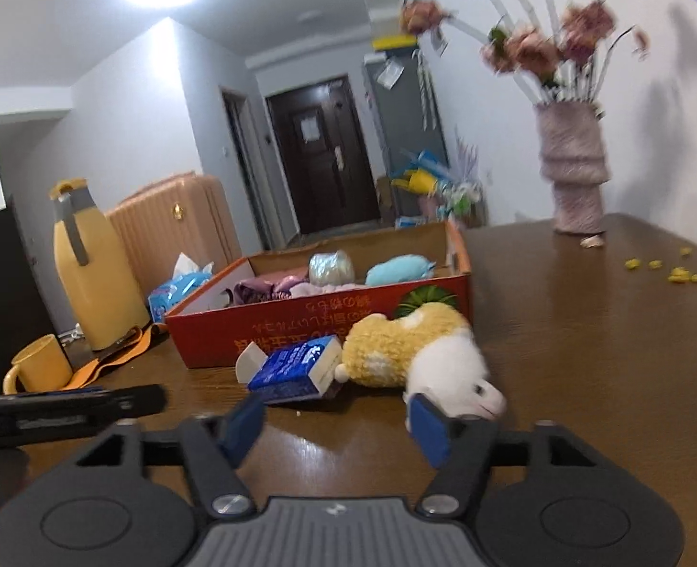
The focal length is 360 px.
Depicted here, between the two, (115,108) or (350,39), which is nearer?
(115,108)

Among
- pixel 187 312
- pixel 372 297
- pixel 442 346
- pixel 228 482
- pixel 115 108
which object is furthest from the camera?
pixel 115 108

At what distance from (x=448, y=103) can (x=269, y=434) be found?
2.633 m

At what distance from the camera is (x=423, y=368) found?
0.223 meters

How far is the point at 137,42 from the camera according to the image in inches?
89.69

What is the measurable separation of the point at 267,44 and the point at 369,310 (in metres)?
4.751

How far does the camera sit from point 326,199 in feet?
16.090

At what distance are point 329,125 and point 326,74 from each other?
2.475 ft

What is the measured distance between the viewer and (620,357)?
23.4 centimetres

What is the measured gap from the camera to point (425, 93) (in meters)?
2.745

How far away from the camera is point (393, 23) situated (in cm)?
298.9

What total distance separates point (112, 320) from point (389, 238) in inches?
19.41

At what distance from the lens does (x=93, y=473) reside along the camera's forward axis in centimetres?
4.9

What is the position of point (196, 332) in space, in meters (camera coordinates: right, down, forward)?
(-0.167, 0.051, 0.364)

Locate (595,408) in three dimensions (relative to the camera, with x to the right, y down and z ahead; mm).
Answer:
(177, 83, 196)

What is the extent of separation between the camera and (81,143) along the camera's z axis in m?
2.618

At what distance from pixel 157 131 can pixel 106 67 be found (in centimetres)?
105.3

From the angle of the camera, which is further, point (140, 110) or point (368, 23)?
point (368, 23)

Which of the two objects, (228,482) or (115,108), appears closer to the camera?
(228,482)

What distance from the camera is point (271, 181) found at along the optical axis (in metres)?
4.394

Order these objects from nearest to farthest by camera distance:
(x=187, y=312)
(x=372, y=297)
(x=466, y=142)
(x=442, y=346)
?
(x=442, y=346) < (x=372, y=297) < (x=187, y=312) < (x=466, y=142)

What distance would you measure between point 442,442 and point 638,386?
0.226 meters

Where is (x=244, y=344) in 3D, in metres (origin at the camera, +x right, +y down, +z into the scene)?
(-0.109, 0.062, 0.358)
